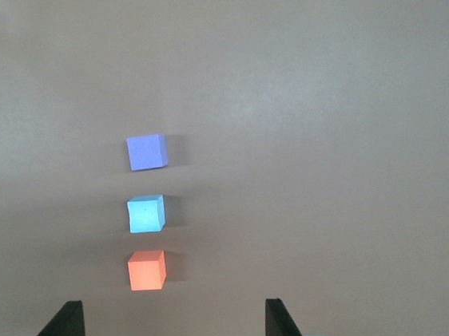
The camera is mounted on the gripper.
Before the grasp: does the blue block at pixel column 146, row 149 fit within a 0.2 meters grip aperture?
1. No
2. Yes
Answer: 2.
